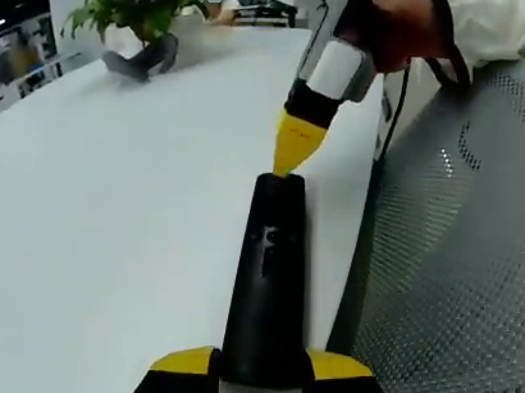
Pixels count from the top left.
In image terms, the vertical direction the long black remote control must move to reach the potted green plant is up.
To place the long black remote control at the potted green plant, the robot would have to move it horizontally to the left in the image.
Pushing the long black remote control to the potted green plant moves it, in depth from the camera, farther
